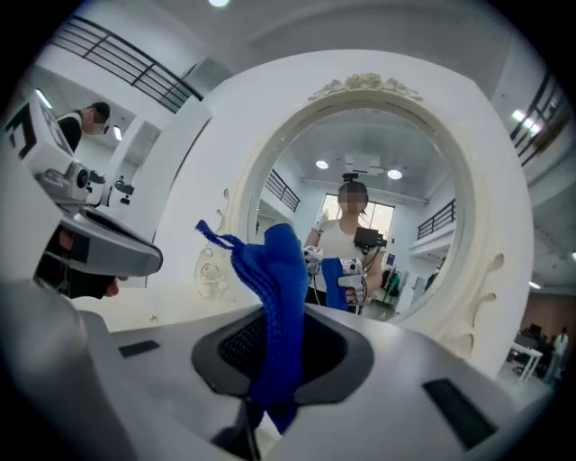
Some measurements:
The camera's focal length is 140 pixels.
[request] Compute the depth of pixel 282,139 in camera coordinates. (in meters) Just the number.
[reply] 0.336
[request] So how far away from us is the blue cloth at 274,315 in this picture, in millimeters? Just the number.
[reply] 80
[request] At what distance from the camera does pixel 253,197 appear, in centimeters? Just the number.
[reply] 33.8
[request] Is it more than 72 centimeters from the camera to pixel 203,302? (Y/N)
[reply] N
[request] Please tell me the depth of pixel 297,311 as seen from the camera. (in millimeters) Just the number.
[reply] 80
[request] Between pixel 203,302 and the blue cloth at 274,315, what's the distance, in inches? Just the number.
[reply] 13.8
